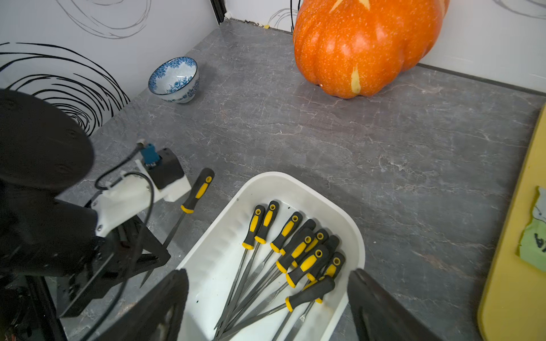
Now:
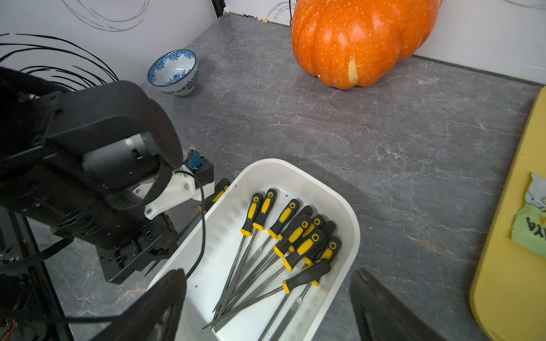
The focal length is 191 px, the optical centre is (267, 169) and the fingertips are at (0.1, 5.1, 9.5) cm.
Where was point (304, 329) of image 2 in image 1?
out of view
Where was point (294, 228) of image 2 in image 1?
[297, 243]
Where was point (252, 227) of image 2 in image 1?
[254, 240]
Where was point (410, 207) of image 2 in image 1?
[415, 221]
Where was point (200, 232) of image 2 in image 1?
[202, 245]
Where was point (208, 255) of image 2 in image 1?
[209, 270]
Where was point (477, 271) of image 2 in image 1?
[485, 289]
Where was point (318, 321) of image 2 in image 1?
[327, 338]
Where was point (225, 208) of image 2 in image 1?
[227, 221]
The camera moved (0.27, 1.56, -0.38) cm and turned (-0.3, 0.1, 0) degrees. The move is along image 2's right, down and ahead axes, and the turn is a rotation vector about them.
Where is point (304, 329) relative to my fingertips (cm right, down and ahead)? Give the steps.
Match in image 1: out of view, so can't triangulate
Estimated depth ≈ 21.4 cm
Right of the camera ≈ 4.2 cm
Down from the camera ≈ 16.7 cm
From the fingertips = (right, down, depth) − fingertips = (4.2, 16.7, 21.4) − (0.1, 5.1, 9.5) = (4.1, 11.6, 11.9) cm
Is that point where the fingertips would close? no
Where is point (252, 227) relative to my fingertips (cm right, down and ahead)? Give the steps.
Match in image 1: (254, 240)
Lens distortion: small
With the camera's turn undone = (254, 240) rotated by (0.3, -0.1, 0) degrees = (254, 239)
Parallax in y = 239 − 227 = 12 px
Pixels from centre = 239 − 169 = 70 px
Depth = (focal length × move down − pixels from centre × move ahead) ÷ parallax = (191 × 1.56 − 70 × (-0.38)) ÷ 12 = (297.96 − (-26.6)) ÷ 12 = 324.56 ÷ 12 = 27.0 cm
Right of the camera ≈ -2.2 cm
Down from the camera ≈ 7.6 cm
From the fingertips = (right, down, depth) − fingertips = (-2.2, 7.6, 27.0) − (0.1, 5.1, 9.5) = (-2.3, 2.5, 17.5) cm
Is that point where the fingertips would close? no
